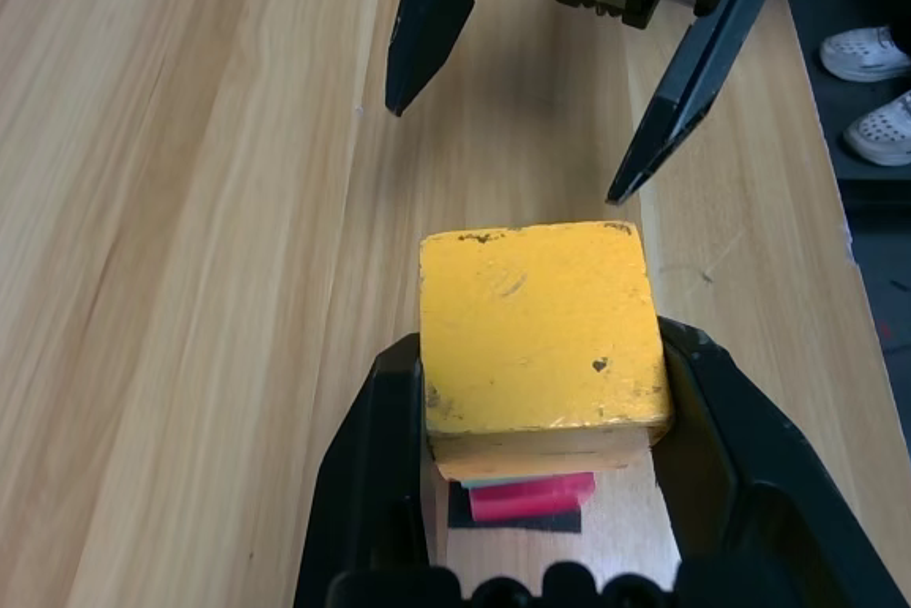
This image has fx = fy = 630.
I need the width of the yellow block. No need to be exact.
41 millimeters
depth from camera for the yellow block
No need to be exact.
108 millimeters
